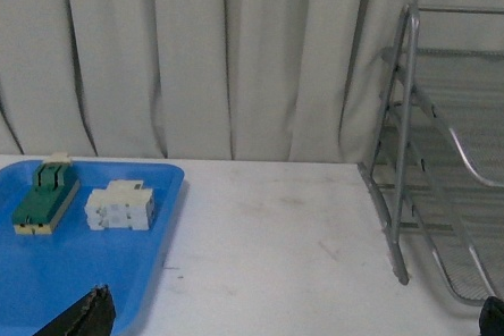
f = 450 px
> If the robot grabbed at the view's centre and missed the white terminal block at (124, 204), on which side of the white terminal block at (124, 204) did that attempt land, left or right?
right
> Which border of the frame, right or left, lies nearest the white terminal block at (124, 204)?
left
